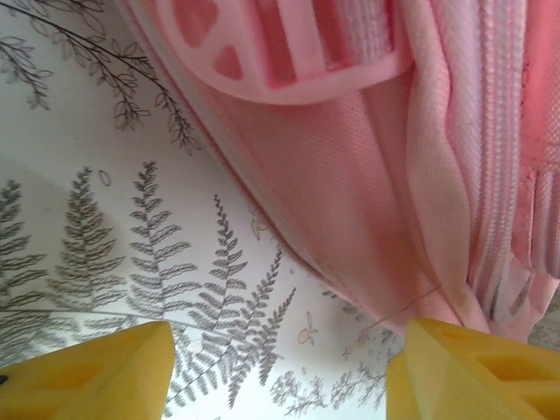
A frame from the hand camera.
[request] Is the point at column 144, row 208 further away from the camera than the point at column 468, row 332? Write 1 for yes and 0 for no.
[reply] 1
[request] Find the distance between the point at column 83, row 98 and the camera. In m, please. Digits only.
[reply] 0.098
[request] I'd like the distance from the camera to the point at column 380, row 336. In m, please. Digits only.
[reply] 0.247
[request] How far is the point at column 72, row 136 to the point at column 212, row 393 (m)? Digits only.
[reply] 0.115
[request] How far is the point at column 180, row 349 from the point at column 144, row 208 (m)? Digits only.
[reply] 0.058
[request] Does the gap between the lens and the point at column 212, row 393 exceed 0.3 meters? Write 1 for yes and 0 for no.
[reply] 0
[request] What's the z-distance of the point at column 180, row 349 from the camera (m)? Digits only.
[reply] 0.132
